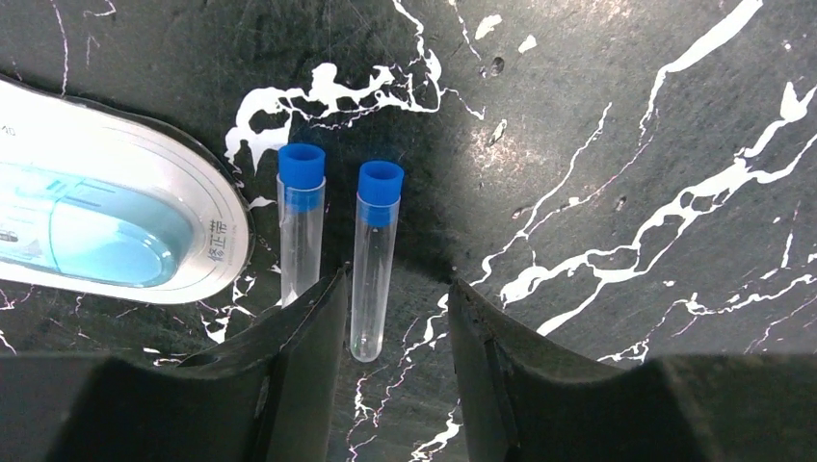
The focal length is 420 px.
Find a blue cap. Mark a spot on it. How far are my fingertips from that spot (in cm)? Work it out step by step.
Where the fingertips would meet: at (394, 284), depth ≈ 14.9 cm
Blue cap: at (302, 158), depth ≈ 11.8 cm
Forward = object depth − fingertip depth = 11.8 − 14.9 = -3.1 cm
Right of the fingertips ≈ -2.6 cm
Down from the fingertips ≈ -4.0 cm
Total distance = √(forward² + right² + down²) = √((-3.1)² + (-2.6)² + (-4.0)²) = 5.7 cm
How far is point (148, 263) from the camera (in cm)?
11.9
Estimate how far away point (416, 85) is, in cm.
11.1
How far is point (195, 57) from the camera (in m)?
0.105
